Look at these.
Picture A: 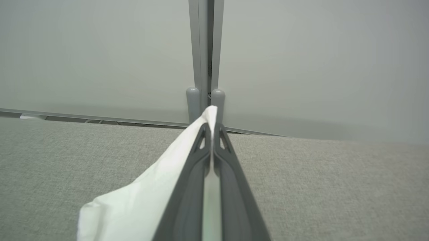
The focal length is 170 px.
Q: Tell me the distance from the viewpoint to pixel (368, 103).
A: 42.6 centimetres
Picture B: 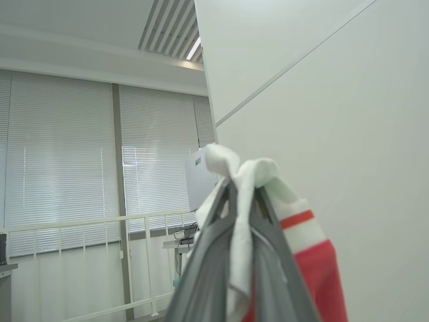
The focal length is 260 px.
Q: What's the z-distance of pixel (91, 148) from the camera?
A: 290.1 centimetres
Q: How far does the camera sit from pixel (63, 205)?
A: 265.8 centimetres
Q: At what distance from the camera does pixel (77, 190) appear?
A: 274.1 centimetres
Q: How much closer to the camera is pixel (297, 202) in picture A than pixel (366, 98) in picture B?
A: 49.7 centimetres
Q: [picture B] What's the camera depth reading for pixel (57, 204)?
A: 264.4 centimetres
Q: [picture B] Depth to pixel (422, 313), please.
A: 47.4 centimetres
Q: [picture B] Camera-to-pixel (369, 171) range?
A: 62.4 centimetres
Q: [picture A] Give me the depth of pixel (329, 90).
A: 41.6 centimetres
